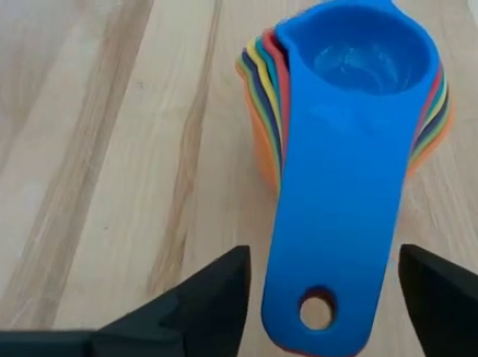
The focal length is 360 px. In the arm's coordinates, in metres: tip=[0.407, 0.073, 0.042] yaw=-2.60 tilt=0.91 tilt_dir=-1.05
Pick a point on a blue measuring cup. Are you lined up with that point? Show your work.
Blue measuring cup: at (361, 49)
Going straight down, the gripper lands at: (322, 260)
Offset right in the image ≈ 0.016 m
Offset up in the image ≈ 0.075 m
Image right, in the arm's axes = (cos(yaw), sin(yaw)) = (cos(-2.60), sin(-2.60)) = (-0.857, -0.516)
Image up, in the arm's axes = (-sin(yaw), cos(yaw)) = (0.516, -0.857)
Move = offset right * image right + offset up * image up = 0.016 * (-0.857, -0.516) + 0.075 * (0.516, -0.857) = (0.025, -0.073) m
Target = tip + move = (0.407, 0.073) + (0.025, -0.073) = (0.432, 0.000) m
Distance to move = sqrt(0.025^2 + (-0.073)^2) = 0.077 m
Lined up (within 0.02 m)? 0.077 >= 0.02, so no
